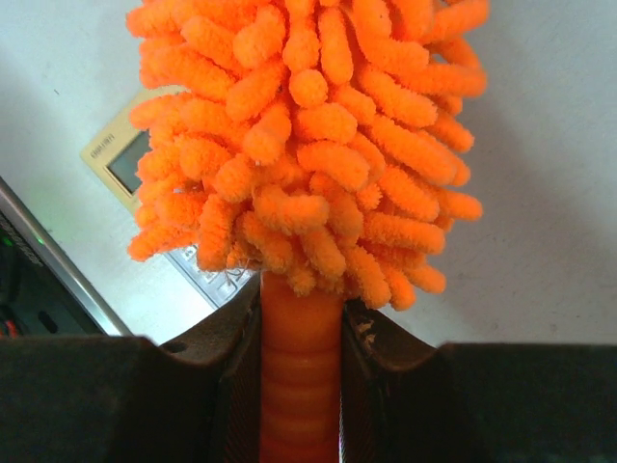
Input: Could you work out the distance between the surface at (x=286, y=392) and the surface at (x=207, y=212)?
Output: Around 56 millimeters.
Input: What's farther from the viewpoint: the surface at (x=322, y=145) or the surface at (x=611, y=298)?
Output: The surface at (x=611, y=298).
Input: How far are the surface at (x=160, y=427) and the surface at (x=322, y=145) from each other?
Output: Around 66 millimeters.
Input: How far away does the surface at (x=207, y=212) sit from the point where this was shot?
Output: Around 89 millimeters.
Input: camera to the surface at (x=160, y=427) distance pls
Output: Around 43 millimeters.
